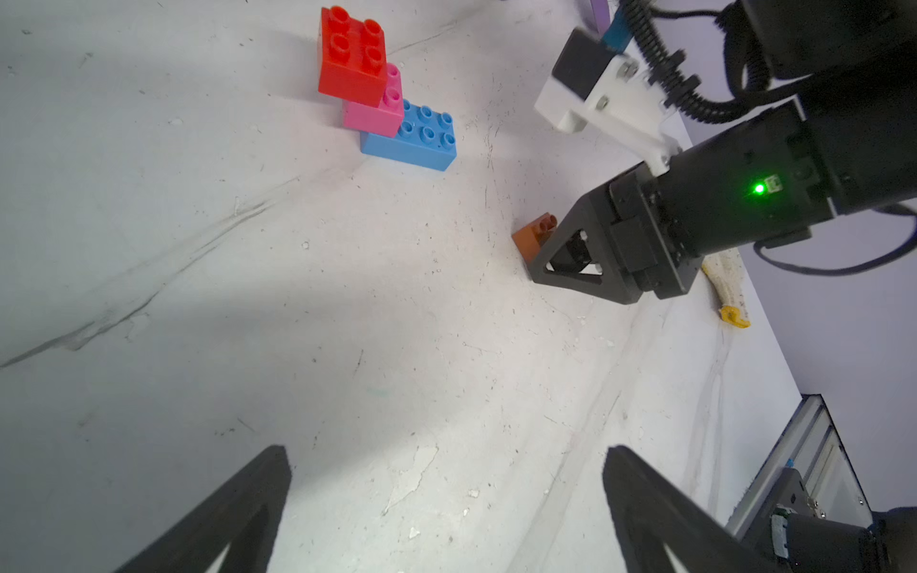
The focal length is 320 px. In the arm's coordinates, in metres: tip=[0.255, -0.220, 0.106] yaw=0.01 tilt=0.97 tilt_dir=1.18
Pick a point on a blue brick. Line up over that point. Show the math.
Blue brick: pixel (421, 146)
Going straight down, the gripper lands at: (367, 447)
Gap right in the image ~ 0.014 m
Gap up in the image ~ 0.171 m
Image right, in the arm's axes = (cos(yaw), sin(yaw)) = (cos(0.01), sin(0.01)) = (1.000, 0.010)
Image up, in the arm's axes = (-sin(yaw), cos(yaw)) = (-0.010, 1.000)
Move = gap right * image right + gap up * image up = 0.014 * (1.000, 0.010) + 0.171 * (-0.010, 1.000) = (0.012, 0.171) m
Target = tip + move = (0.255, -0.220) + (0.012, 0.171) = (0.267, -0.049) m
Distance to move = sqrt(0.012**2 + 0.171**2) = 0.171 m
Already lined up (within 0.02 m)? 0.171 >= 0.02, so no
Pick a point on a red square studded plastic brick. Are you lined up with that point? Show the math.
Red square studded plastic brick: pixel (351, 42)
Going straight down, the gripper lands at: (367, 447)
Gap right in the image ~ -0.042 m
Gap up in the image ~ 0.175 m
Image right, in the arm's axes = (cos(yaw), sin(yaw)) = (cos(0.01), sin(0.01)) = (1.000, 0.010)
Image up, in the arm's axes = (-sin(yaw), cos(yaw)) = (-0.010, 1.000)
Move = gap right * image right + gap up * image up = -0.042 * (1.000, 0.010) + 0.175 * (-0.010, 1.000) = (-0.044, 0.175) m
Target = tip + move = (0.255, -0.220) + (-0.044, 0.175) = (0.211, -0.045) m
Distance to move = sqrt((-0.044)**2 + 0.175**2) = 0.180 m
Lined up (within 0.02 m)? 0.180 >= 0.02, so no
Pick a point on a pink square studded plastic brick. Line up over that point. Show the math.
Pink square studded plastic brick: pixel (380, 120)
Going straight down, the gripper lands at: (367, 447)
Gap right in the image ~ -0.018 m, after correcting for the viewing angle (in raw pixels, the point is right of the landing spot)
Gap up in the image ~ 0.164 m
Image right, in the arm's axes = (cos(yaw), sin(yaw)) = (cos(0.01), sin(0.01)) = (1.000, 0.010)
Image up, in the arm's axes = (-sin(yaw), cos(yaw)) = (-0.010, 1.000)
Move = gap right * image right + gap up * image up = -0.018 * (1.000, 0.010) + 0.164 * (-0.010, 1.000) = (-0.020, 0.164) m
Target = tip + move = (0.255, -0.220) + (-0.020, 0.164) = (0.235, -0.056) m
Distance to move = sqrt((-0.020)**2 + 0.164**2) = 0.165 m
Already lined up (within 0.02 m)? 0.165 >= 0.02, so no
